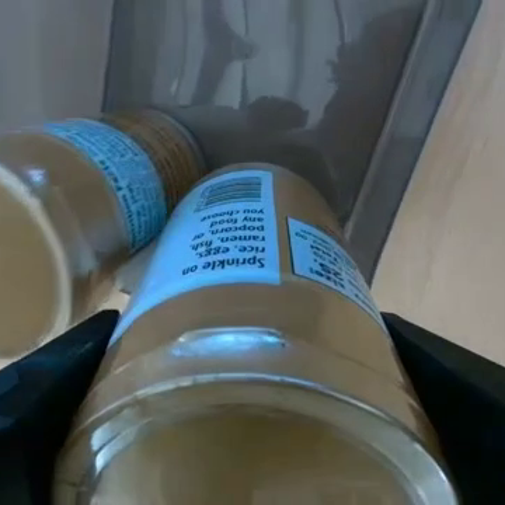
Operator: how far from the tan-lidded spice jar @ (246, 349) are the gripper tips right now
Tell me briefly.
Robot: The separation between the fingertips and the tan-lidded spice jar @ (246, 349) measures 4.9 cm.
